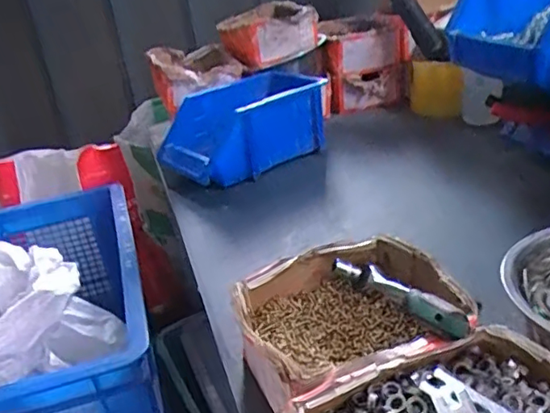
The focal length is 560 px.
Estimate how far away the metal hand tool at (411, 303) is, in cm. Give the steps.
Edge pixels: (336, 258), (469, 334)
Real span across the view ~ 11.8 cm
Span in pixels = sqrt((469 - 336)**2 + (334 - 258)**2) = 153 px
Distance = focal length * real span / span in pixels = 560 * 11.8 / 153 = 43.2 cm
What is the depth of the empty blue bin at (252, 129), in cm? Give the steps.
Edge pixels: (157, 157), (321, 105)
Real span across the view ~ 28.2 cm
Span in pixels = sqrt((321 - 157)**2 + (157 - 105)**2) = 172 px
Distance = focal length * real span / span in pixels = 560 * 28.2 / 172 = 91.8 cm
